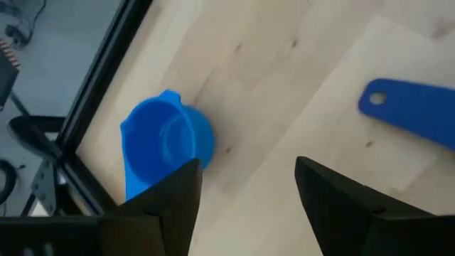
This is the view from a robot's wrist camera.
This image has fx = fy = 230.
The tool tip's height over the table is 9.8 centimeters.
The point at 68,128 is 1.6 centimeters above the table.
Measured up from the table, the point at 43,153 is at 3.4 centimeters.
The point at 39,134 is 2.3 centimeters above the table.
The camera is 20.3 centimeters above the table.
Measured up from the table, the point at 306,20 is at 0.0 centimeters.
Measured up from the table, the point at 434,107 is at 1.7 centimeters.
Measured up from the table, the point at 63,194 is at 1.5 centimeters.
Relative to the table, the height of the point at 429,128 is 1.7 centimeters.
